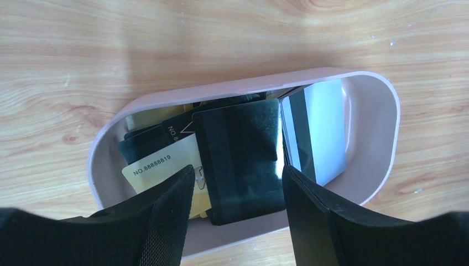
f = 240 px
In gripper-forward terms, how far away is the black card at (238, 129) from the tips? About 13 mm, forward only.
